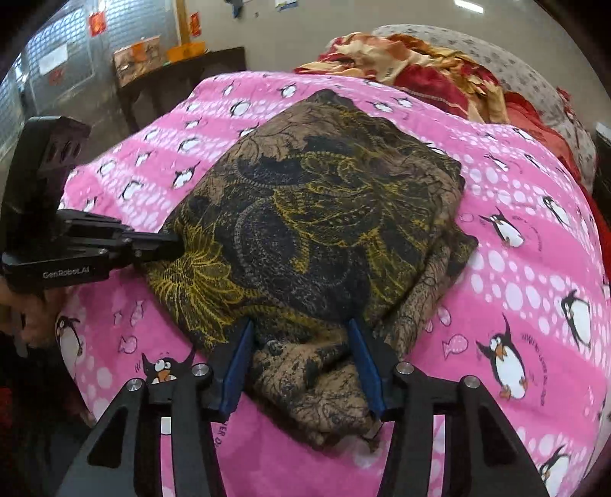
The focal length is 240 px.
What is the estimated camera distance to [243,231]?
0.424 ft

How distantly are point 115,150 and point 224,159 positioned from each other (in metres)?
0.493

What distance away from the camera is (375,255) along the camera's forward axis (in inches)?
4.70

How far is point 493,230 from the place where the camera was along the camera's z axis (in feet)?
0.554

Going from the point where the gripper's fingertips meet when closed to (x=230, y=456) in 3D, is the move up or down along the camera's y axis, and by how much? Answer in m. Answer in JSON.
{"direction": "down", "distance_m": 0.060}

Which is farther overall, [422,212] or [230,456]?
[422,212]

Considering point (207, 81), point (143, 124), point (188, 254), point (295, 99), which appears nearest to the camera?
point (188, 254)

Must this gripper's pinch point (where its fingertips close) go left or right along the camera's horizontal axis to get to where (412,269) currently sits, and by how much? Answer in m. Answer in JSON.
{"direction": "right", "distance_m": 0.060}

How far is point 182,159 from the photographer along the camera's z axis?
0.994 feet

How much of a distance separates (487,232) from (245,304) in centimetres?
21.8

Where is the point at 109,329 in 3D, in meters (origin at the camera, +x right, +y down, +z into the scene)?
(-0.145, 0.050, 0.127)

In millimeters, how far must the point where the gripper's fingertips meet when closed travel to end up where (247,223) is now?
67

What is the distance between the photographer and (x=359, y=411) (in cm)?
7.9

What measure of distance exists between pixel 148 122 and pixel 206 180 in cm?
231.4

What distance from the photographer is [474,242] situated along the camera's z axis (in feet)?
0.505

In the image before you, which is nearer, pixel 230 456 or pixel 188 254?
pixel 230 456

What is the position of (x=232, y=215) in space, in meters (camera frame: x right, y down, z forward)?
(-0.042, -0.029, 0.137)

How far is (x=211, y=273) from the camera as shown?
0.129m

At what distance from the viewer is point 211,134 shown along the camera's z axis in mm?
357

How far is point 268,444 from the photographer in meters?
0.090

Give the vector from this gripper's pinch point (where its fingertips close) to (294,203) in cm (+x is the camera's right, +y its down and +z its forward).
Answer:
(-0.5, -7.1, 0.2)

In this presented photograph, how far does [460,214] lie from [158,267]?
0.273 metres

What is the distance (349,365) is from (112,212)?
1.103ft

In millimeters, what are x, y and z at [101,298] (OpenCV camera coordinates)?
(-172, 30, 145)

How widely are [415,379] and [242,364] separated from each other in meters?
0.068

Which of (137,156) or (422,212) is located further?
(137,156)

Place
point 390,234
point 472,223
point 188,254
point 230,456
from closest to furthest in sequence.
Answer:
1. point 230,456
2. point 390,234
3. point 188,254
4. point 472,223
